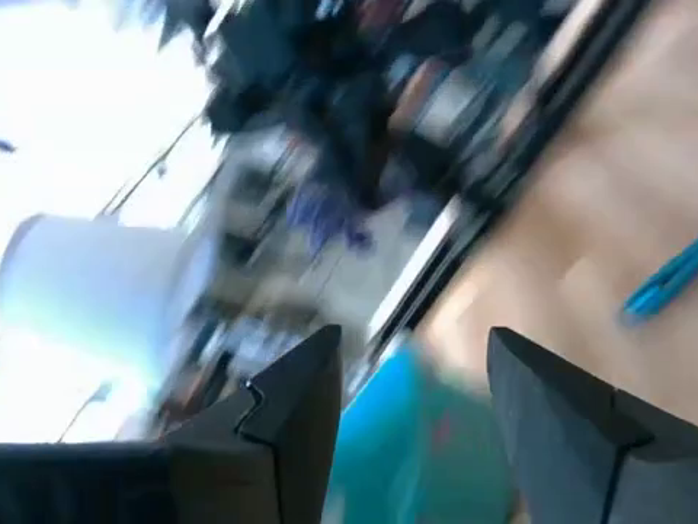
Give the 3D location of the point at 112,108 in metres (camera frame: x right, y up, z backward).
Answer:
(-1.536, 1.002, -3.188)

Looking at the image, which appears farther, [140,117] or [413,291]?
[140,117]

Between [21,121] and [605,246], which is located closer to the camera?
[605,246]

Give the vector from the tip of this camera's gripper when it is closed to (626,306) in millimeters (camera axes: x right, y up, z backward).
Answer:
(211, -17, -263)

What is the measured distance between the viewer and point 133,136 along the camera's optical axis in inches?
127.46

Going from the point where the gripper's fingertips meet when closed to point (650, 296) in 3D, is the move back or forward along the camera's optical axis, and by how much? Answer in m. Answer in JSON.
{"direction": "forward", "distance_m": 0.243}

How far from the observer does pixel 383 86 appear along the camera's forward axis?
29.8 centimetres

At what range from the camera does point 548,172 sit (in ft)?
1.900

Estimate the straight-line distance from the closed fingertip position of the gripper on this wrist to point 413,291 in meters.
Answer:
0.721

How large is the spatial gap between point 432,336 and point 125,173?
306.3cm

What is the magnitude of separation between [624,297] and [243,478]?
0.429 meters

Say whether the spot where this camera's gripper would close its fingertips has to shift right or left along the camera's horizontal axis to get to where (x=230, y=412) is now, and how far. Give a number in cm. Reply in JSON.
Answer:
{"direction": "left", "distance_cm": 3.4}

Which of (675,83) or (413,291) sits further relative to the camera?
(413,291)

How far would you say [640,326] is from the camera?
0.366 meters

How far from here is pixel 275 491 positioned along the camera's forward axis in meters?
0.055

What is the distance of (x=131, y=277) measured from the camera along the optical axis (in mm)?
565

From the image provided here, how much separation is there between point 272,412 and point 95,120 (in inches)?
142.29

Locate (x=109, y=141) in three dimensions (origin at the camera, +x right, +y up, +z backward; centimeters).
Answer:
(-155.7, 78.4, -319.3)

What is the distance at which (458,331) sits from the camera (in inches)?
25.74

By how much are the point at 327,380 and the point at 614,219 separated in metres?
0.449

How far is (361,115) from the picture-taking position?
0.301m

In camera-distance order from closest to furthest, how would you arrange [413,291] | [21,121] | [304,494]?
[304,494]
[413,291]
[21,121]

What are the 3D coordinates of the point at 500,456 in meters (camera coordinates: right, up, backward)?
(0.146, -0.187, -0.440)

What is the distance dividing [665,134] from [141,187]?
10.885 feet

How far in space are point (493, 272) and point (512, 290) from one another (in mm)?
62

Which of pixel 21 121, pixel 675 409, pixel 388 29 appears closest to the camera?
pixel 388 29

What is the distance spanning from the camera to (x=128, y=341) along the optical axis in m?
0.563
